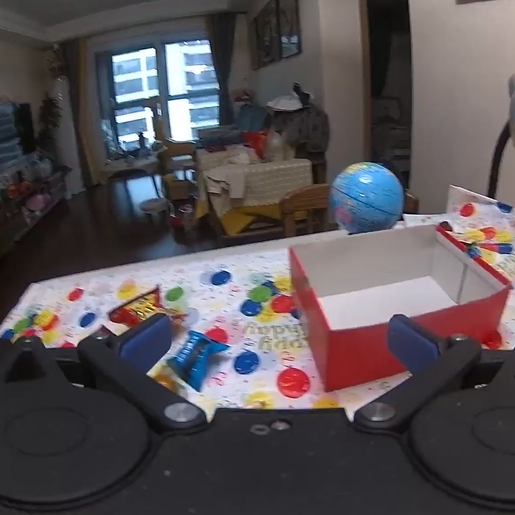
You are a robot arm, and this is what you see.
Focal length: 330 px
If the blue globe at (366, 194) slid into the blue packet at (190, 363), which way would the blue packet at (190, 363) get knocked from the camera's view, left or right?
Left.
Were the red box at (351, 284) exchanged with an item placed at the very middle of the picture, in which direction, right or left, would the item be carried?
Right.
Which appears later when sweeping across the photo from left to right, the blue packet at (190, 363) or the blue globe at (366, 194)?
The blue globe.
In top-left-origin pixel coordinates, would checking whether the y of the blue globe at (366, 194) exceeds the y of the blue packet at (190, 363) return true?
No.
